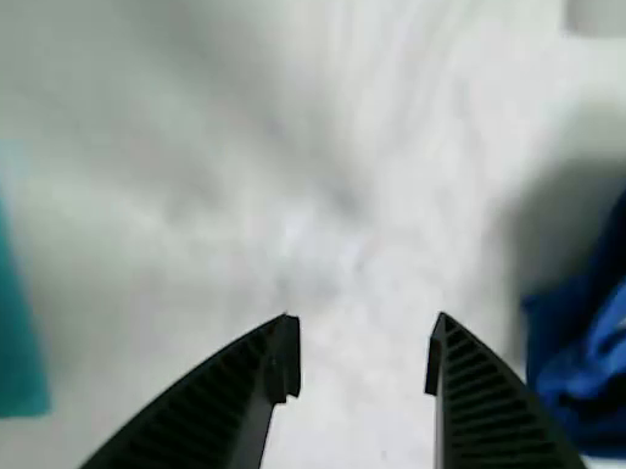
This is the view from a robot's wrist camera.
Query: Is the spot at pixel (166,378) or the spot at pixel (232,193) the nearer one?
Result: the spot at pixel (232,193)
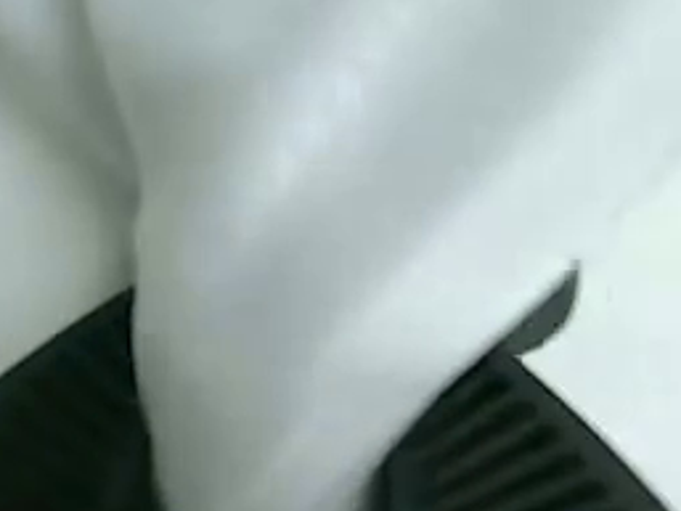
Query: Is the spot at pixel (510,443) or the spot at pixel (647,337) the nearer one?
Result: the spot at pixel (510,443)
